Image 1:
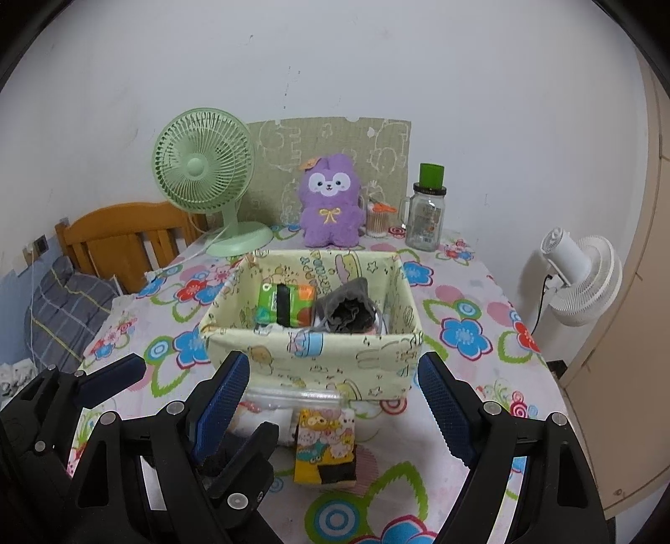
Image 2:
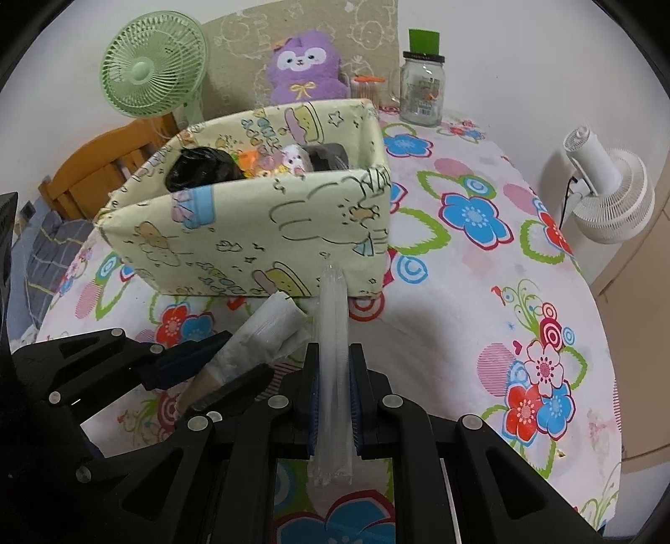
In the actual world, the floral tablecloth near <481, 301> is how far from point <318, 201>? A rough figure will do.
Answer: About 6 inches.
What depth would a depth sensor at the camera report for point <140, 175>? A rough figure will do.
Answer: About 6 inches.
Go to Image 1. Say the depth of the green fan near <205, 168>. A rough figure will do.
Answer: About 15 inches.
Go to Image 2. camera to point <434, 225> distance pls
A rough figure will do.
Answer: About 9 inches.
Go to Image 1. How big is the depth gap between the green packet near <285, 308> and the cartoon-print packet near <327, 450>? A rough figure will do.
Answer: About 5 inches.
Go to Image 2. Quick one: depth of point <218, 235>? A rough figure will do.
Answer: About 5 inches.
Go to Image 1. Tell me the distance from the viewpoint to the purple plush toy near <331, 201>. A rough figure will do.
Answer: About 20 inches.
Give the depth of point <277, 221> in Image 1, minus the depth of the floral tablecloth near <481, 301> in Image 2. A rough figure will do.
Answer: 20 inches.
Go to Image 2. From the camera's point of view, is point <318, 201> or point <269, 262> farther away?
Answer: Point <269, 262>.
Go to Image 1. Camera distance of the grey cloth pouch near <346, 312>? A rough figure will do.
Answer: About 12 inches.
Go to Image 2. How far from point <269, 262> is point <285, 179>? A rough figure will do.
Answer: About 2 inches.
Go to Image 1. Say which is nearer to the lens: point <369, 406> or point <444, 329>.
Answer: Point <369, 406>.
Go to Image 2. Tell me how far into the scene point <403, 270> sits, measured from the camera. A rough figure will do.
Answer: About 8 inches.
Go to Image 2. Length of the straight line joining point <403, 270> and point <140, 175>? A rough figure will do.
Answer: About 9 inches.
